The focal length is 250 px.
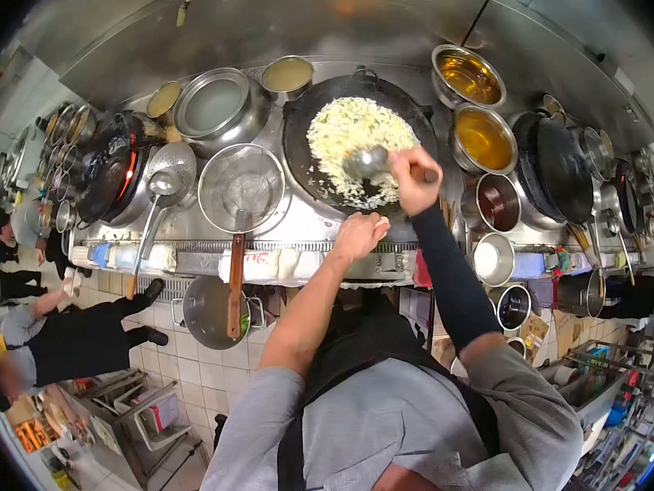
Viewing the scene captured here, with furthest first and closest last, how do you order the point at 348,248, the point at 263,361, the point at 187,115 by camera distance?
1. the point at 187,115
2. the point at 348,248
3. the point at 263,361

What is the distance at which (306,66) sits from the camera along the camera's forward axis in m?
0.740

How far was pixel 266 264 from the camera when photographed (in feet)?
2.361

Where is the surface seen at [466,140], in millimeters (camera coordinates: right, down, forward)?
(479, -363, 715)

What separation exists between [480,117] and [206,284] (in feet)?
4.257

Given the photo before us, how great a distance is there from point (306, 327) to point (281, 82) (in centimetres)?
82.0

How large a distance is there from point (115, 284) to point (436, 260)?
7.559 feet

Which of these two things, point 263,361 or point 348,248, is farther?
point 348,248

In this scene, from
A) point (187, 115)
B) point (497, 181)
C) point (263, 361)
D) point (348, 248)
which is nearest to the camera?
point (263, 361)

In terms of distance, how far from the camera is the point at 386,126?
727 mm

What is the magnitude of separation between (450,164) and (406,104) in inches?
12.12

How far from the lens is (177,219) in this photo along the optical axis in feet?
2.828

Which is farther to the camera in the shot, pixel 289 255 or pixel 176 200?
pixel 176 200

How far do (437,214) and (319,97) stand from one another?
0.556m

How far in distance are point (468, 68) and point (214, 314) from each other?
147.4 centimetres

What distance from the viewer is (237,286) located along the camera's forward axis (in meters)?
0.688

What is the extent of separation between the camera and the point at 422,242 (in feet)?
1.399

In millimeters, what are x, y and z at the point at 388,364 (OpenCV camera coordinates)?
(92, 180, 342)

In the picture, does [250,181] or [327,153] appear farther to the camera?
[250,181]

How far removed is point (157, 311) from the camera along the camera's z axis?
1513 mm

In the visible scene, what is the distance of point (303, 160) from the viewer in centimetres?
71.3

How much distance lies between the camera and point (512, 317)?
2.187 feet

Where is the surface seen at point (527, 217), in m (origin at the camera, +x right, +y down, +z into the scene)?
(0.831, -0.119, 0.799)
